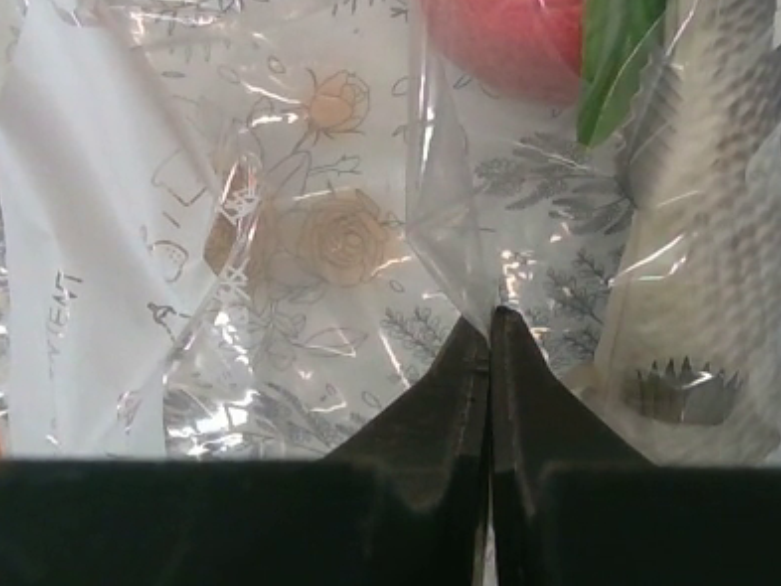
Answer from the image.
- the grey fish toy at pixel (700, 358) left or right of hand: Right.
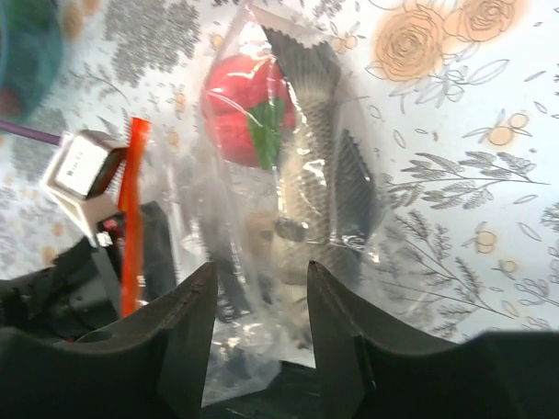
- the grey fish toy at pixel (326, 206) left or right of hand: Right.
